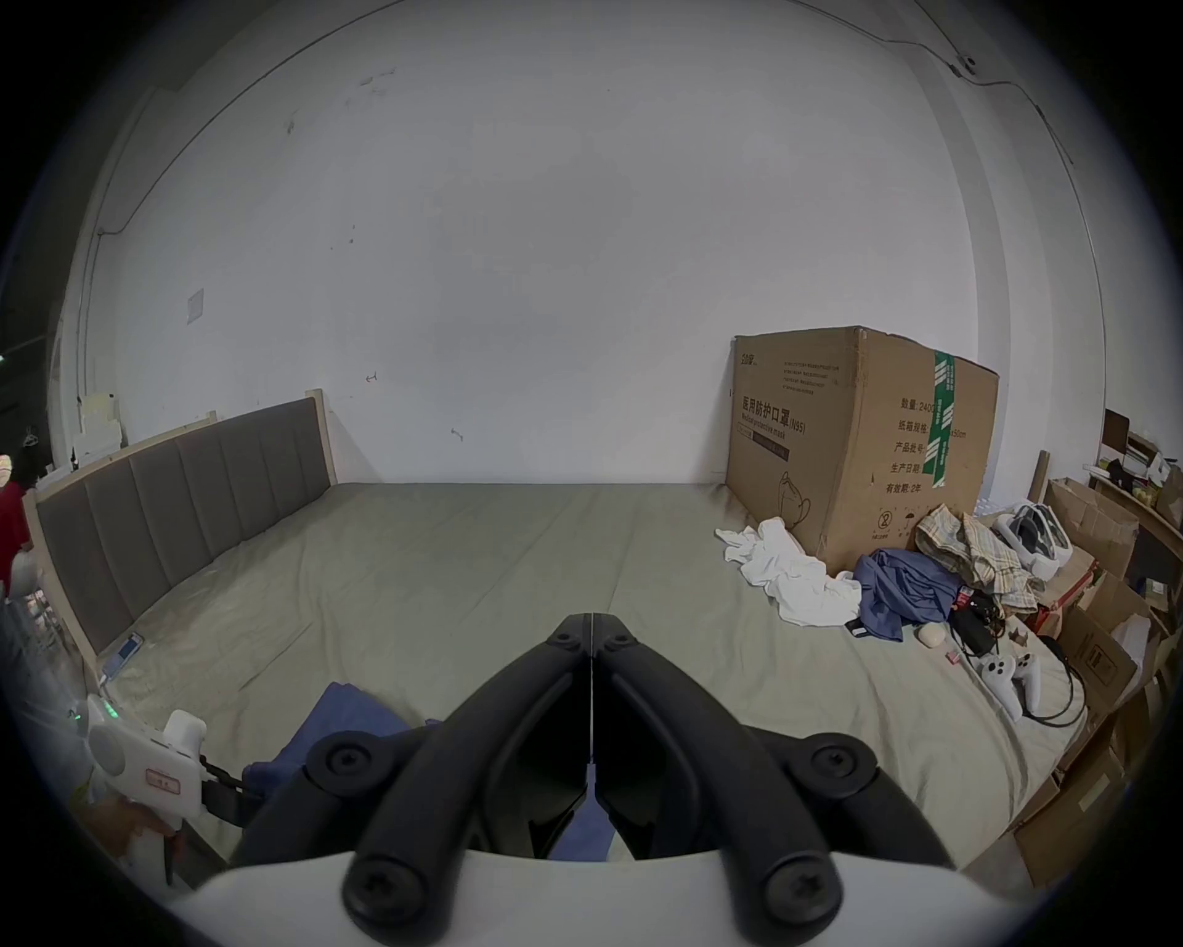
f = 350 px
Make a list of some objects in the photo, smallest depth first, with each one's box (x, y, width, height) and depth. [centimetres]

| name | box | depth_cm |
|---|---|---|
| large cardboard box | [726, 327, 272, 245] | 50.2 |
| white cloth | [715, 517, 147, 109] | 62.9 |

